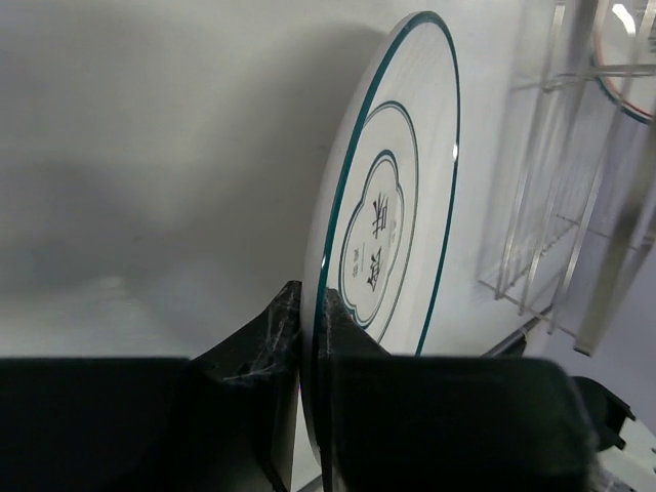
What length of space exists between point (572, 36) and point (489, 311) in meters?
0.293

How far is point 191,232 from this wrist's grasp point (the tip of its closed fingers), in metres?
0.052

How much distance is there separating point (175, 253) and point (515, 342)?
60.0cm

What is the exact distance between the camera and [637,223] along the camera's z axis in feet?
0.887

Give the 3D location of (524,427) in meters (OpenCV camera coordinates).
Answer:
(0.015, 0.014, 0.031)

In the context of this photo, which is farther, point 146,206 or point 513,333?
point 513,333

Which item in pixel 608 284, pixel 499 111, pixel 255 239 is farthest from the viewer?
pixel 499 111

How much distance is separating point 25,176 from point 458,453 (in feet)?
0.427

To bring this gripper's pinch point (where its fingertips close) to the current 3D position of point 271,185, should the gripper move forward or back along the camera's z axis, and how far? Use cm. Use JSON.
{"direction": "forward", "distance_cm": 2.6}

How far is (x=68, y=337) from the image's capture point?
0.134 metres

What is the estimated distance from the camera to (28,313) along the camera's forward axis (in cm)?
12.3

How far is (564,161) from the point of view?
19.27 inches

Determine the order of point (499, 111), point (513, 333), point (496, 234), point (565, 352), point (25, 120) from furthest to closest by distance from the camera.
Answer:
point (565, 352), point (513, 333), point (496, 234), point (499, 111), point (25, 120)

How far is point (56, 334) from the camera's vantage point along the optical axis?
13.1 cm

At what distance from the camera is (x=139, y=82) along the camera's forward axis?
0.125 metres

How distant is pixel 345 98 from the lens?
0.630 feet

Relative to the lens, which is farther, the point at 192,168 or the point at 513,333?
the point at 513,333

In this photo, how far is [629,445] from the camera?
1.487 ft

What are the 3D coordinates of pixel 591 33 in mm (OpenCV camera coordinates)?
(261, -214, 393)

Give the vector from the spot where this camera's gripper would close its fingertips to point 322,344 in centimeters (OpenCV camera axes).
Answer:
(0.5, 0.6, -5.5)

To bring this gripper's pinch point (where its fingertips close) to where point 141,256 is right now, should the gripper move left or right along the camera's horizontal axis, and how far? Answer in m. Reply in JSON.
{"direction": "left", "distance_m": 0.061}

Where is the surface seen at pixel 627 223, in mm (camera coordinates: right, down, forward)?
(206, -18, 273)

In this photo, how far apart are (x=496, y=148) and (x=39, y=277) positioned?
32.9 centimetres

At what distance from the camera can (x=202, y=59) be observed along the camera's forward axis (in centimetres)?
13.7

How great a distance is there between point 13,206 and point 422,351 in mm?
321

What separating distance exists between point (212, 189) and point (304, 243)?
6.1 centimetres
